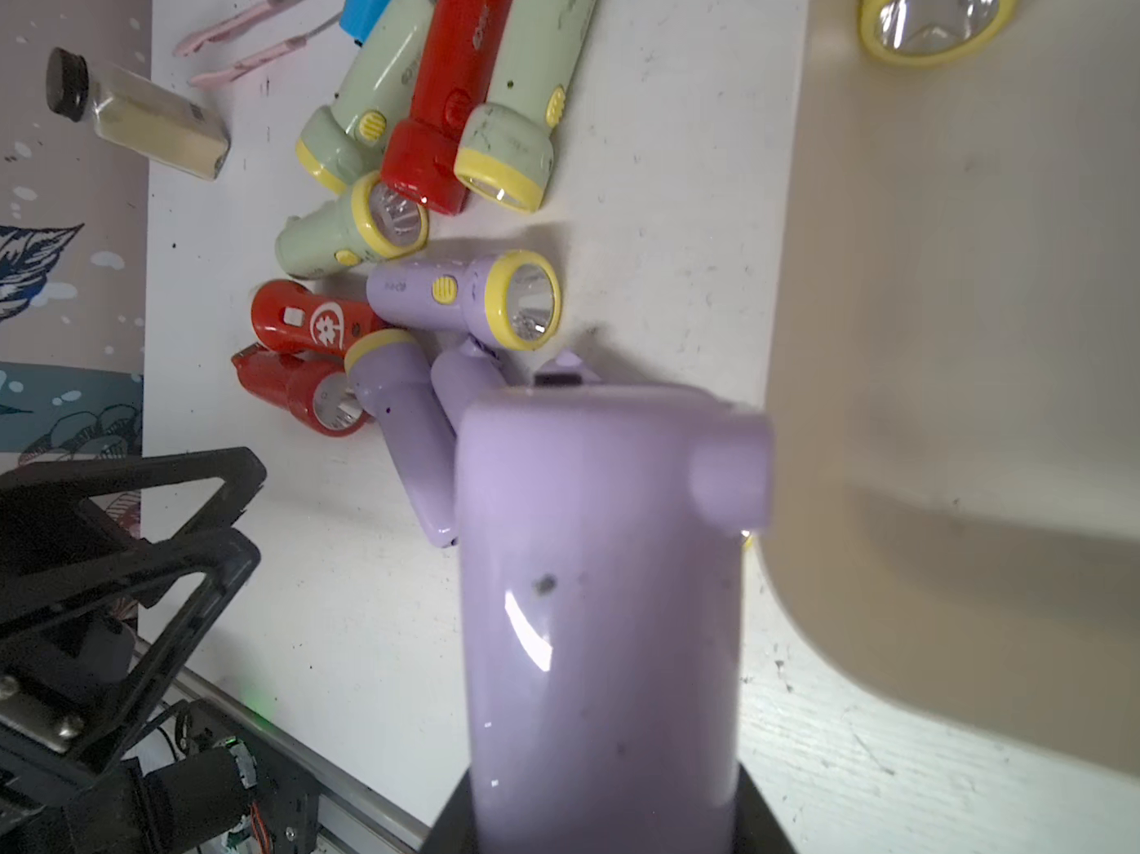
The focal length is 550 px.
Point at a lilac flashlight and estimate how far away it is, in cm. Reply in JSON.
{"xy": [611, 483], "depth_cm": 5.4}
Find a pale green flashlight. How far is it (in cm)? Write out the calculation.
Position in the image: (507, 149)
Edge pixels: (491, 81), (565, 103)
Size in the image = √((565 - 491)² + (103 - 81)²) = 77 px
Actual size ≈ 3.6 cm
Depth = focal length · actual size / size in the image = 550 · 3.6 / 77 = 25.7 cm
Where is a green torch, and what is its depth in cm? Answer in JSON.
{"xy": [339, 149], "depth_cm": 33.9}
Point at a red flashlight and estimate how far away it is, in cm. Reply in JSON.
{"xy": [410, 149], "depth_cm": 29.5}
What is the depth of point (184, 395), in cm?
53.5
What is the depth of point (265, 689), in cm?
46.4
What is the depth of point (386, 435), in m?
0.316
